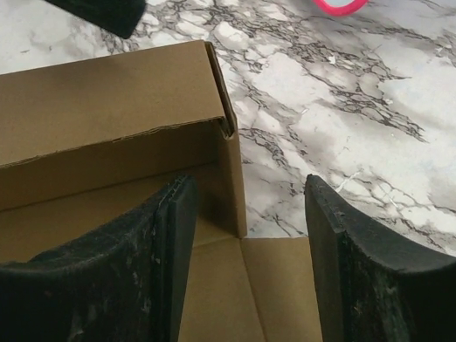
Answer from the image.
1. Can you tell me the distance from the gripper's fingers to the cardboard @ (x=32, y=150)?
7.5 cm
